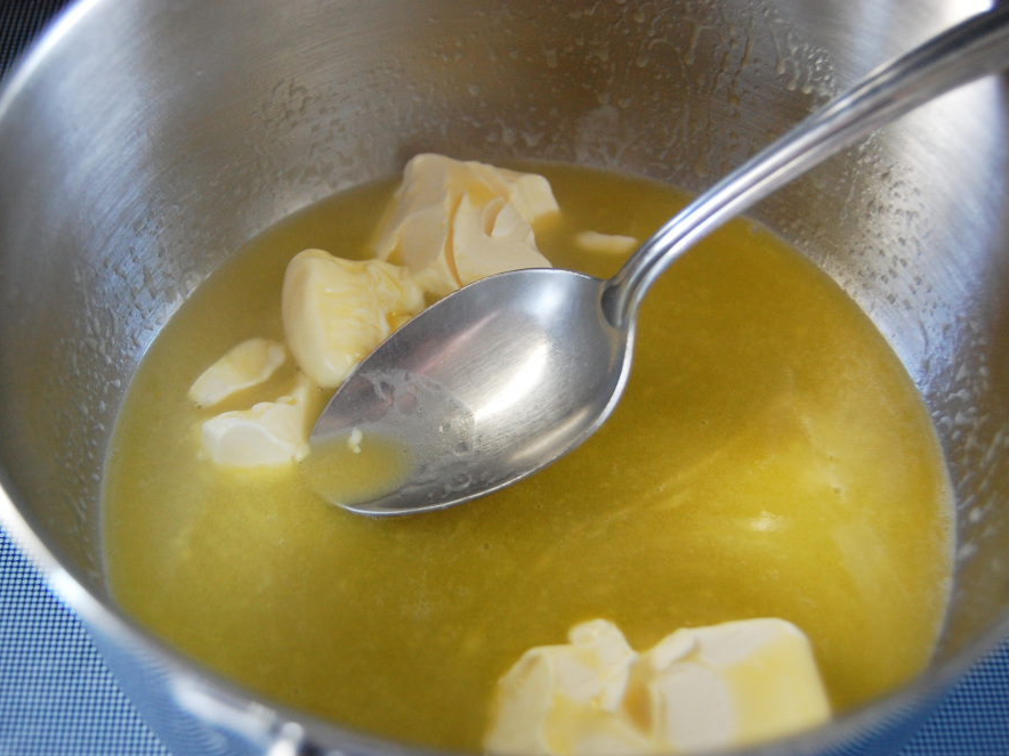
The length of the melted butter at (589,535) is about 152 mm.
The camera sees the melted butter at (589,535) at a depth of 297 mm.
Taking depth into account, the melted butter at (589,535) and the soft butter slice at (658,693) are 42 mm apart.
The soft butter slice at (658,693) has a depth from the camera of 263 mm.
